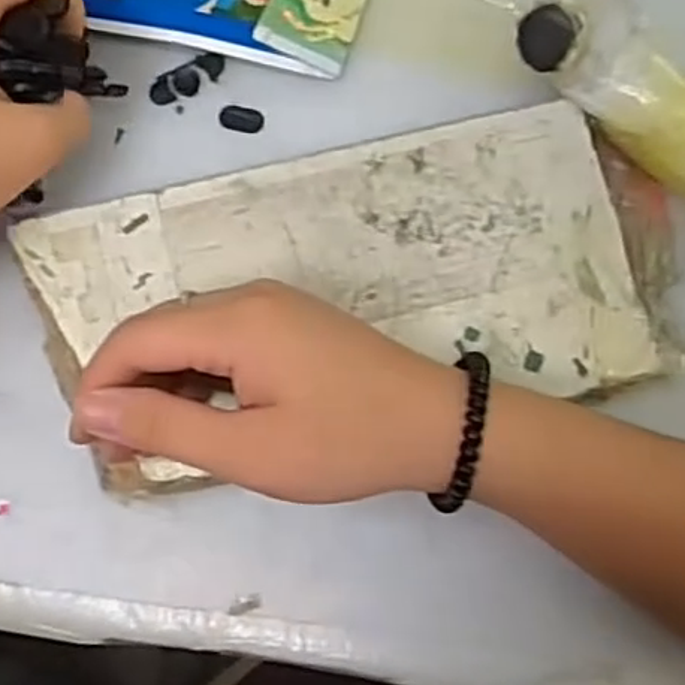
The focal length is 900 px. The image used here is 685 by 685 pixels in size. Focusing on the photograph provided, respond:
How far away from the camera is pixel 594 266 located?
329 millimetres

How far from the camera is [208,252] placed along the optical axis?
33.3 centimetres

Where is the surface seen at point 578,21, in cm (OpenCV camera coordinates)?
(8.1, -11.0, 31.2)

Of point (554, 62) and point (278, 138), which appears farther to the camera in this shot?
point (278, 138)

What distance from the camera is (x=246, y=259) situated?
1.094ft

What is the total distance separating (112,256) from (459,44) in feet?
0.528

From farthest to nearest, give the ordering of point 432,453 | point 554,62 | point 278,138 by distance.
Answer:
point 278,138 → point 554,62 → point 432,453

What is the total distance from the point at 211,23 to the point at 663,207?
19.2 cm

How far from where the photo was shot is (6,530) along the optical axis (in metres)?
0.336

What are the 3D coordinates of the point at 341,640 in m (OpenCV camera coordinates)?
(0.000, 0.110, 0.329)

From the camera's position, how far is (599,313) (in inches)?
12.84

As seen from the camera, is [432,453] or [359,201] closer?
[432,453]

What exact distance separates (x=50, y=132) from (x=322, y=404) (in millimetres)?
135

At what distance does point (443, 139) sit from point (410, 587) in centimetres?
16.5

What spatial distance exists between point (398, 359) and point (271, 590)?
0.112 metres

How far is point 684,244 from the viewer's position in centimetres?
34.5

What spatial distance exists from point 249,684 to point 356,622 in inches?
6.80

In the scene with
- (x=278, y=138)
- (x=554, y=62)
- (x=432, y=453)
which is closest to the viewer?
(x=432, y=453)

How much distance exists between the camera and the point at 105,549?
1.102ft

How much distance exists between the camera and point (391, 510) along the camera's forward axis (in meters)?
0.330

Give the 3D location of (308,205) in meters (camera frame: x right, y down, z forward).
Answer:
(-0.013, -0.051, 0.335)

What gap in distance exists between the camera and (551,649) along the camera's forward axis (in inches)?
12.84

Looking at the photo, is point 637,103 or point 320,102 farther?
point 320,102
